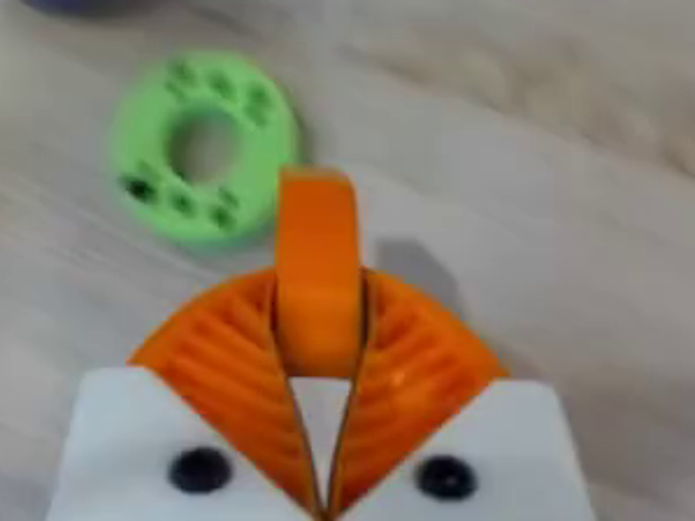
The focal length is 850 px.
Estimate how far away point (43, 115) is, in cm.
42.9
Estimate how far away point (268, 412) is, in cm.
16.2
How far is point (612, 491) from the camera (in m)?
0.36
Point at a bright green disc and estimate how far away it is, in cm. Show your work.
Position in the image: (208, 84)
Opposite edges: (164, 236), (242, 59)
Size in pixels = sqrt((242 - 164)**2 + (236 - 59)**2) = 193 px
Real size ~ 9.0 cm
Depth = focal length * real size / size in pixels = 850 * 9.0 / 193 = 39.6 cm
